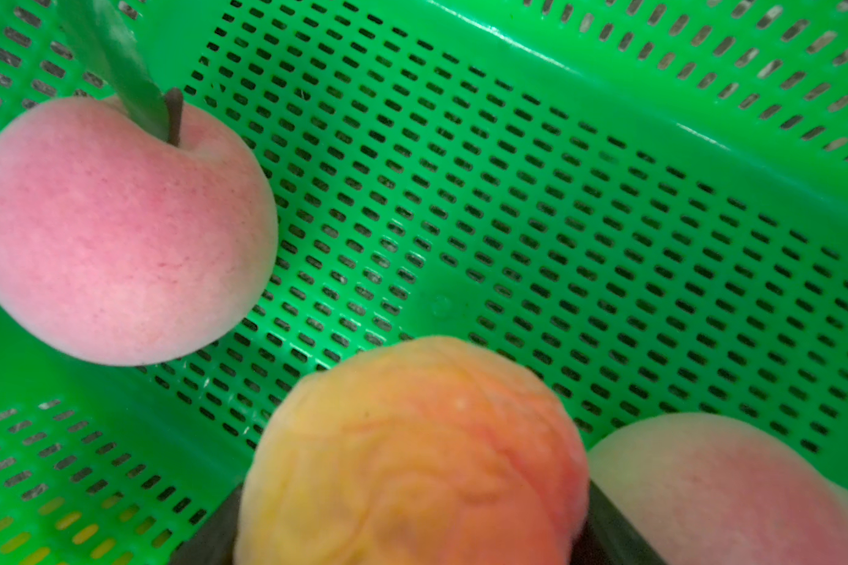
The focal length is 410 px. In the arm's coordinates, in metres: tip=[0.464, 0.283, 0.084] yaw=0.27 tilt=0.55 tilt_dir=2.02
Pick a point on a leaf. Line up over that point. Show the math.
Leaf: pixel (114, 50)
Spot straight below the gripper: (417, 500)
Error right in the image ≈ -0.083 m
Error up in the image ≈ 0.106 m
Image right, in the arm's axes = (cos(yaw), sin(yaw)) = (cos(0.27), sin(0.27)) = (0.964, 0.267)
Image up, in the arm's axes = (-sin(yaw), cos(yaw)) = (-0.267, 0.964)
Move = error right · image right + error up · image up = -0.083 · (0.964, 0.267) + 0.106 · (-0.267, 0.964) = (-0.108, 0.080) m
Target = tip + move = (0.464, 0.283) + (-0.108, 0.080) = (0.356, 0.363) m
Distance to move = √((-0.108)² + 0.080²) = 0.134 m
Lined up before the move (within 0.02 m)? 0.134 ≥ 0.02, so no
